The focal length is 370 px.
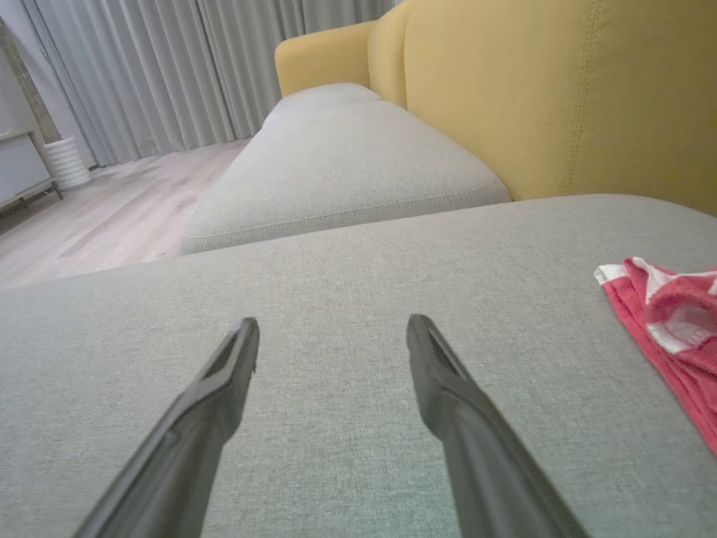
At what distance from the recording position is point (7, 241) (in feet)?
6.073

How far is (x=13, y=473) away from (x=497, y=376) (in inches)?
10.46

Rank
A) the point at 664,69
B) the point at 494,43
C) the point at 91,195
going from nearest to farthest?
1. the point at 664,69
2. the point at 494,43
3. the point at 91,195

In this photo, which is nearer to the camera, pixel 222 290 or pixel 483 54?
pixel 222 290

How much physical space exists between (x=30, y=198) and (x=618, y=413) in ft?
11.654

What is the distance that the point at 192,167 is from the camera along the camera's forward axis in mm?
2715

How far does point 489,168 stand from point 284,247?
41.6 cm

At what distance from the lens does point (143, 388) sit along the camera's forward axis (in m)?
0.211

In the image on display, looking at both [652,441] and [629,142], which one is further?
[629,142]

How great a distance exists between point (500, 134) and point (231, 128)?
3312mm

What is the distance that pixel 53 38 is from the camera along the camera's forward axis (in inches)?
116.31

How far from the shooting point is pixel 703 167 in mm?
514

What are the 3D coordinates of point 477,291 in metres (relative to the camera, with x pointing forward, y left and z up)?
(0.264, -0.083, -0.016)

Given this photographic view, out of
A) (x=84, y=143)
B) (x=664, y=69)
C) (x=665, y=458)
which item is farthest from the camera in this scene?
(x=84, y=143)

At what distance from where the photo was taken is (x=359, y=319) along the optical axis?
0.247 m

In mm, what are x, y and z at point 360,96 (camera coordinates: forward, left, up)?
(1662, -4, 747)

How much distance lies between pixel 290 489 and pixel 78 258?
177.3 cm

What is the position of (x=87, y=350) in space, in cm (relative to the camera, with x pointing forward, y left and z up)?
(25.0, 20.0, -6.0)

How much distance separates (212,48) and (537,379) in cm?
376.6

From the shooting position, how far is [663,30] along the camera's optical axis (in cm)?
43.5

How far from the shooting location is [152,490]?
0.053 m

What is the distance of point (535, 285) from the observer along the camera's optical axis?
0.862 ft

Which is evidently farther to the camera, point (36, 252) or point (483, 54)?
point (36, 252)
